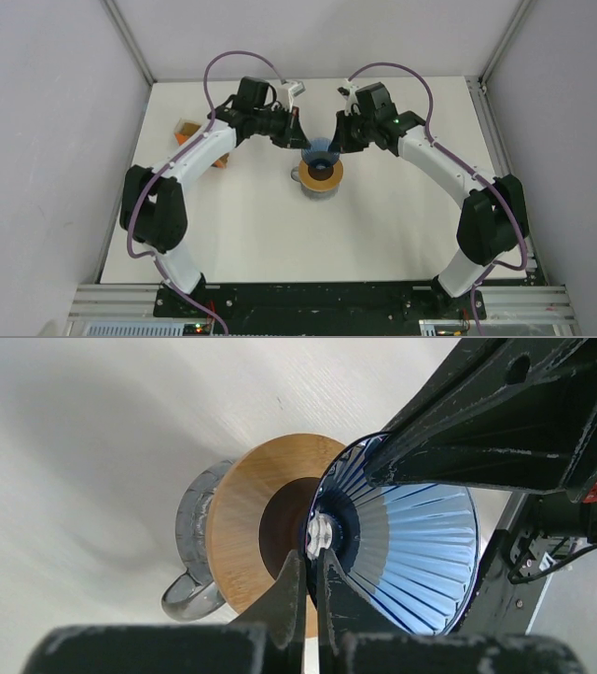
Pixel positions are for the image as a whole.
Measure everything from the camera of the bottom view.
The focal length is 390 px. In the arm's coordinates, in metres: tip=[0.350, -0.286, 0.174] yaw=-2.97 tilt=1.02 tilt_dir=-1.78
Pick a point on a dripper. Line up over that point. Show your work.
Dripper: pixel (419, 548)
Spot straight below the gripper: (252, 549)
Error right in the picture ≈ 0.068 m
Error up in the picture ≈ 0.001 m
Picture right, in the arm's axes = (cos(yaw), sin(yaw)) = (cos(-2.97), sin(-2.97)) = (-0.985, -0.171)
Picture up, in the arm's axes = (-sin(yaw), cos(yaw)) = (0.171, -0.985)
Move = error right · picture right + error up · picture up = 0.068 · (-0.985, -0.171) + 0.001 · (0.171, -0.985) = (-0.067, -0.013) m
Goal = tip + move = (0.350, -0.286) + (-0.067, -0.013) = (0.283, -0.299) m
Distance to move = √((-0.067)² + (-0.013)²) = 0.068 m
Lined up to begin with (within 0.02 m)? 0.068 ≥ 0.02, so no
